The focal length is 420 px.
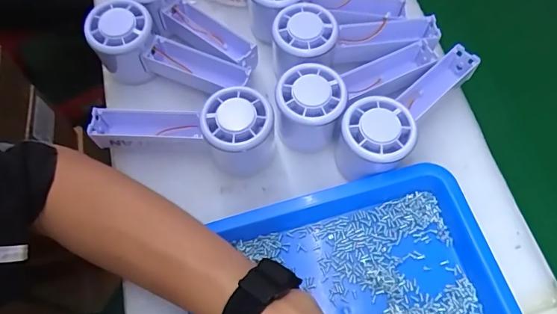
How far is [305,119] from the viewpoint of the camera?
0.331 m

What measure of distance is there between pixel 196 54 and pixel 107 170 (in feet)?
0.433

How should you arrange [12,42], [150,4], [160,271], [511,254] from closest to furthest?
[160,271] < [511,254] < [150,4] < [12,42]

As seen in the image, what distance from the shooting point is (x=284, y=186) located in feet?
1.210

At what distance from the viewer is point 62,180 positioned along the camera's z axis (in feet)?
1.006

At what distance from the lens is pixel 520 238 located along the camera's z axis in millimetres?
346

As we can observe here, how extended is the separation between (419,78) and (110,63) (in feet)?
0.930

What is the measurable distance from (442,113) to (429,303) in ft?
0.547

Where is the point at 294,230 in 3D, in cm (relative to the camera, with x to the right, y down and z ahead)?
(1.3, 6.0, 34.3)

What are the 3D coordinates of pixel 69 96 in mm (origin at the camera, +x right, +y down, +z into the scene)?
(-512, -147, 1027)

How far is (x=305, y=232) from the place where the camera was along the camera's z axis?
34.1 cm

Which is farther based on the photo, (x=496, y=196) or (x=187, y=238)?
(x=496, y=196)

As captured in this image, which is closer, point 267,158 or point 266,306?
point 266,306

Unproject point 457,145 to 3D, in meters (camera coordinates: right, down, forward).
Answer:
(0.159, -0.010, 0.373)

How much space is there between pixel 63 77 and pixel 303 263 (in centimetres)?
91.7

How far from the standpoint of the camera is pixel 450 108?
0.379 metres

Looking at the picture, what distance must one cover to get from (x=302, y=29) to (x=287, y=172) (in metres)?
0.126

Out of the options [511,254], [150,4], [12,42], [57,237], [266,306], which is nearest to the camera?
[266,306]

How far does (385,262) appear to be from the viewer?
32.3 cm

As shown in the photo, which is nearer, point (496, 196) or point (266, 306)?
point (266, 306)

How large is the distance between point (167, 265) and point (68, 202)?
0.089 m

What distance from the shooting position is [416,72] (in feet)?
1.199

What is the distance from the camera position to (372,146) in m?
0.320
